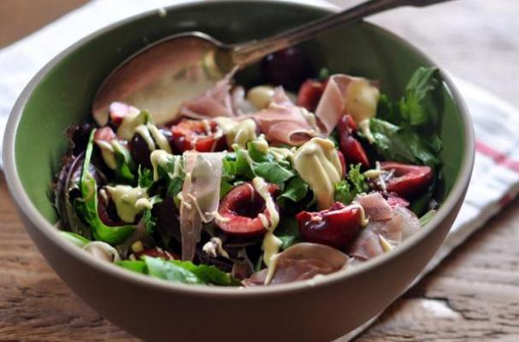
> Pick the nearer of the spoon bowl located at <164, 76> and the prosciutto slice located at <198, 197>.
the prosciutto slice
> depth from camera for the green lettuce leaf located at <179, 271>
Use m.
about 0.381 m
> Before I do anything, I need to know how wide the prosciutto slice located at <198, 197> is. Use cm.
about 1.4 cm
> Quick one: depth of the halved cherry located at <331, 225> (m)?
about 0.396 m
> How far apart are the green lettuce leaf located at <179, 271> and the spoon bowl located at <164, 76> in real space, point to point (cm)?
about 13.2 cm
